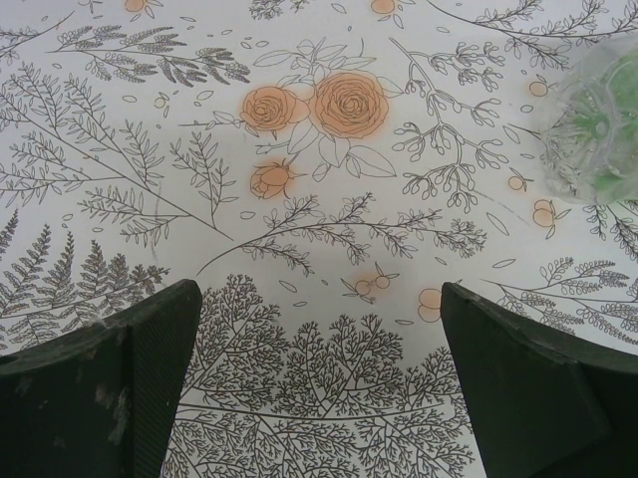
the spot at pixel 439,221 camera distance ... 0.18 meters
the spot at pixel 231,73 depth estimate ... 0.21 meters
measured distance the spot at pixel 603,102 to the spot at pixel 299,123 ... 0.14 meters
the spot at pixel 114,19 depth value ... 0.22 meters
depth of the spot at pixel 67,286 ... 0.18 meters
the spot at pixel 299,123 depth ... 0.20 meters
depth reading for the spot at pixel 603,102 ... 0.17 meters
